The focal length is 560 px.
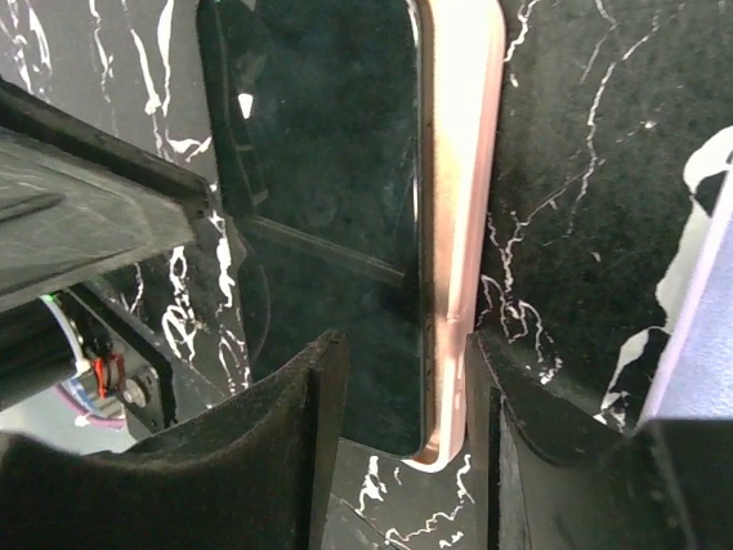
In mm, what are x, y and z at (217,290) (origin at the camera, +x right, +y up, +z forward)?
(-66, -7, 260)

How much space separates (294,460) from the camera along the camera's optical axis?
3.67 inches

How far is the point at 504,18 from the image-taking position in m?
0.124

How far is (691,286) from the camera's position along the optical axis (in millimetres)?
115

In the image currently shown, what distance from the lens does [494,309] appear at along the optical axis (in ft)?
0.518

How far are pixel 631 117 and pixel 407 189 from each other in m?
0.057

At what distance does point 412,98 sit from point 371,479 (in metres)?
0.165

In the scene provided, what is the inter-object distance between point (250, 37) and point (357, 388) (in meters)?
0.109

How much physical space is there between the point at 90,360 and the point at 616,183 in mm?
355

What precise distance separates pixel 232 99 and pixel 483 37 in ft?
0.260

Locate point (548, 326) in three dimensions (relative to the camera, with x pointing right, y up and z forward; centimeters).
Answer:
(5.0, -1.4, 14.8)

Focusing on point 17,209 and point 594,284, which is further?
point 17,209

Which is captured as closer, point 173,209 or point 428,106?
point 428,106

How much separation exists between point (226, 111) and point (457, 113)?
7.5cm

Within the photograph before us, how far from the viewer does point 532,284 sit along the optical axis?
146 millimetres

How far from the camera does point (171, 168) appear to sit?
19.9 centimetres

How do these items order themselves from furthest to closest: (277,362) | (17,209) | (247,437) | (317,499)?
(277,362) > (17,209) > (317,499) > (247,437)

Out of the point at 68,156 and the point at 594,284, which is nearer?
the point at 594,284

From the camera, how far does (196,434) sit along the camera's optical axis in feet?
0.267

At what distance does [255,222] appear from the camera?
0.600ft

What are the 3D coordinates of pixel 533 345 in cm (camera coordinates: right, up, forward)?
(4.7, -2.0, 15.4)

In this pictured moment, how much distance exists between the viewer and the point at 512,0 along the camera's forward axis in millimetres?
122

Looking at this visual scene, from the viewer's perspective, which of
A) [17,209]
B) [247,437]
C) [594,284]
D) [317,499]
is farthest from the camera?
[17,209]
